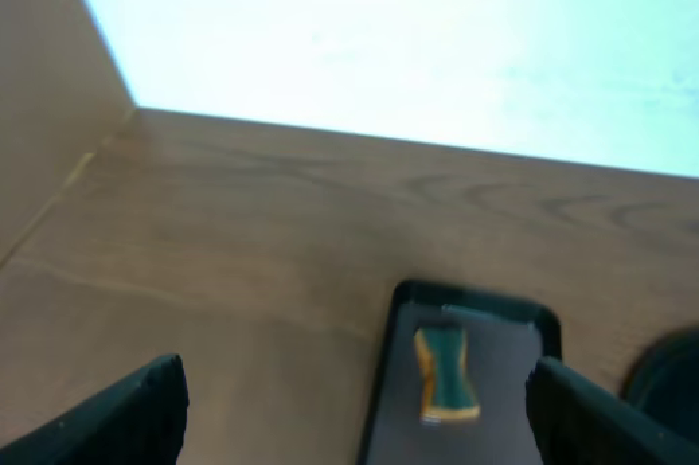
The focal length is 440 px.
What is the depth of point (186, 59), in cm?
69.7
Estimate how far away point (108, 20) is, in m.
0.67
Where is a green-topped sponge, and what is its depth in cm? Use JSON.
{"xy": [449, 405], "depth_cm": 43.2}
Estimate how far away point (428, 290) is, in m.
0.54
